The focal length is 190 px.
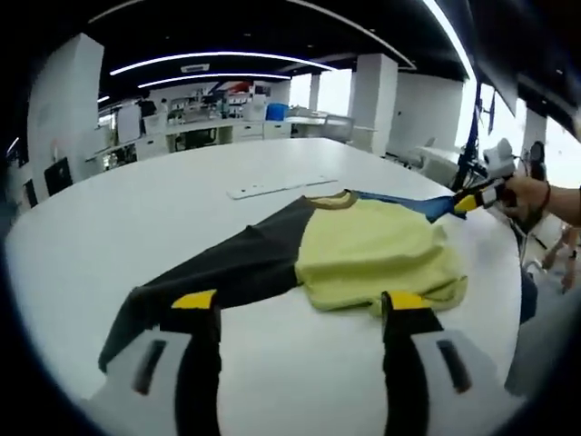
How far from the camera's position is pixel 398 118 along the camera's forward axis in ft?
13.744

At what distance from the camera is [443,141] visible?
3380mm

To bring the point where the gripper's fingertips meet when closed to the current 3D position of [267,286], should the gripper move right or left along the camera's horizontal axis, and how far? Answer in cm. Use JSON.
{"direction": "left", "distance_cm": 3.4}

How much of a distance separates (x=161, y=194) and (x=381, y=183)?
0.622 metres

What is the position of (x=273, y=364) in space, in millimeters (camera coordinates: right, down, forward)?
(-23, 139, 136)

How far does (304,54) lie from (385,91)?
2.794m

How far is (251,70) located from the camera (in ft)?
16.942

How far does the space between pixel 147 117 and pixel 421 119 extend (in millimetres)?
5433

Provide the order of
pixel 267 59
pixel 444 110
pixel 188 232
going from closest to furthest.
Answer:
pixel 188 232, pixel 444 110, pixel 267 59

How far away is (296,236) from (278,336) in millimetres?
161

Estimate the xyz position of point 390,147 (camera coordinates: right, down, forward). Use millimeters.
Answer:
(2533, -1829, 4639)

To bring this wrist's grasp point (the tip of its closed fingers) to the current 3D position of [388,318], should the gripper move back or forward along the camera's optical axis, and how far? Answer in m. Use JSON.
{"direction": "back", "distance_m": 0.047}

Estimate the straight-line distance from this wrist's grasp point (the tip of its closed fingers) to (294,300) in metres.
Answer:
0.092

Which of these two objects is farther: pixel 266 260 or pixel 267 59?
pixel 267 59

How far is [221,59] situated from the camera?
4036 mm

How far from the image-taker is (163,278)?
7.68 inches

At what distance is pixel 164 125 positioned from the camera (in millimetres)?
1653

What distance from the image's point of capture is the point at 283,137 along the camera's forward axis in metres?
2.397

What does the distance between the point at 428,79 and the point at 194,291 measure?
568.2cm

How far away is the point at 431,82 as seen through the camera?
3.063 metres

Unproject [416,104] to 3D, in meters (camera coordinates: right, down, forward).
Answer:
(3.010, -2.797, 3.653)

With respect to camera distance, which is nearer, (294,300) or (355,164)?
(294,300)

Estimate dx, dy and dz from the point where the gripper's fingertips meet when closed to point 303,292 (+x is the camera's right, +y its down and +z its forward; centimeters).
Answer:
(0.8, 4.2, 9.0)

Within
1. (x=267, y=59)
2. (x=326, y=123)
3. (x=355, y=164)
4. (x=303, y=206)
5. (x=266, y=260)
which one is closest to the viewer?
(x=266, y=260)

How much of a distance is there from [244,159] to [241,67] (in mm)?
6651

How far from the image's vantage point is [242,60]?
4.432 metres

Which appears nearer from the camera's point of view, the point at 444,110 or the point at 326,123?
the point at 326,123
